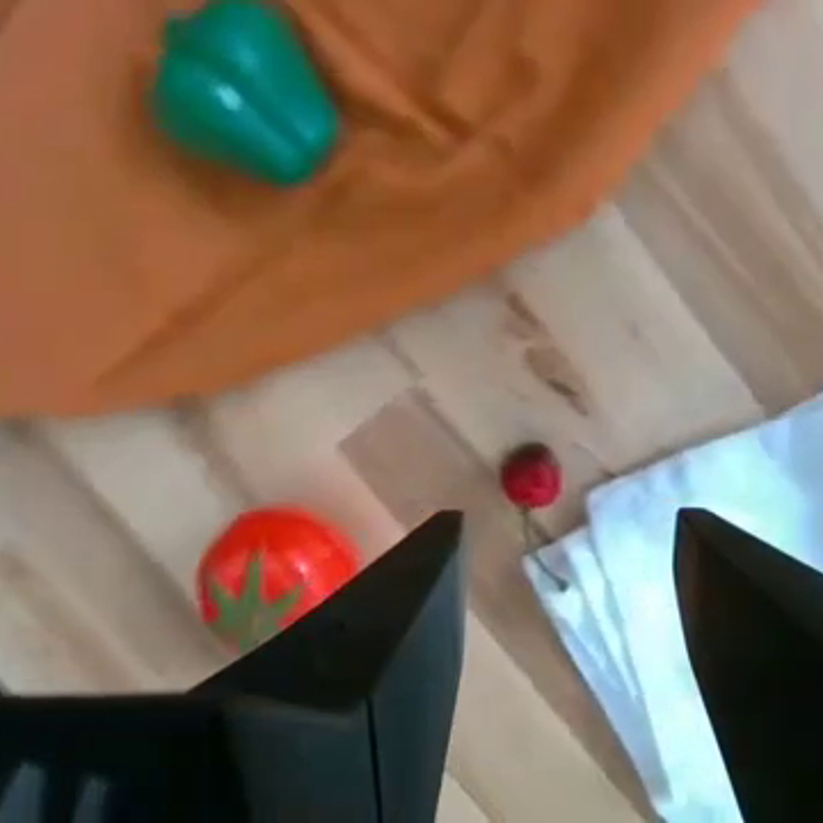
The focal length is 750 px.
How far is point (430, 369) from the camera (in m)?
0.268
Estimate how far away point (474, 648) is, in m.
0.289
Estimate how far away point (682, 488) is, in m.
0.257
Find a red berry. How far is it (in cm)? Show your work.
Location: (529, 469)
Opposite edges: (531, 444), (531, 508)
Size in the image = 508 - 444 = 64 px
Physical size ≈ 2.3 cm
Distance from the camera = focal length * physical size / size in the image = 750 * 2.3 / 64 = 27.0 cm
